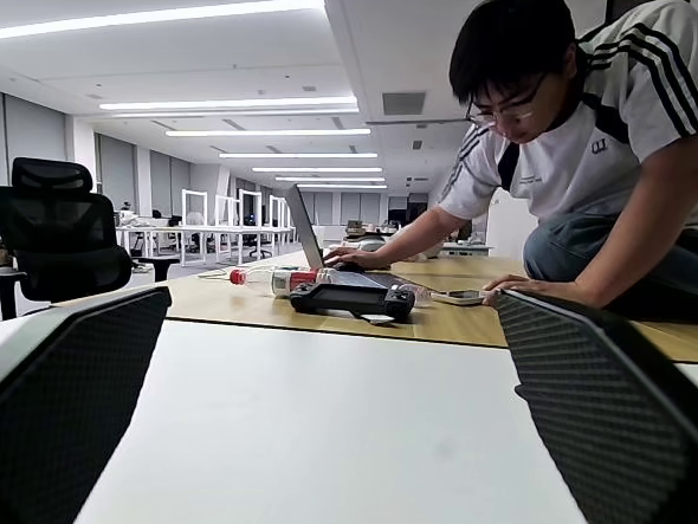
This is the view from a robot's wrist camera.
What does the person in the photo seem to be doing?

Leaning over to use a laptop

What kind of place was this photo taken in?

A large open-plan office

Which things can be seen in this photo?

Laptop, bottle, handheld controller-like device, phone, office chair, desks, person

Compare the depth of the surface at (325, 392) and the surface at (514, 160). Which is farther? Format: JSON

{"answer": "surface at (514, 160)"}

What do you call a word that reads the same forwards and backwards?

A palindrome

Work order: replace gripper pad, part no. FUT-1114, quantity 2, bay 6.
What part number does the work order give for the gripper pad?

FUT-1114

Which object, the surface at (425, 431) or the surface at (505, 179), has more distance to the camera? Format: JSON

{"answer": "surface at (505, 179)"}

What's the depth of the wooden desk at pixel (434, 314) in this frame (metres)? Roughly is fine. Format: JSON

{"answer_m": 0.54}

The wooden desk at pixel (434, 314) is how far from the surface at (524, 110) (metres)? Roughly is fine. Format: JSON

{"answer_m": 0.39}

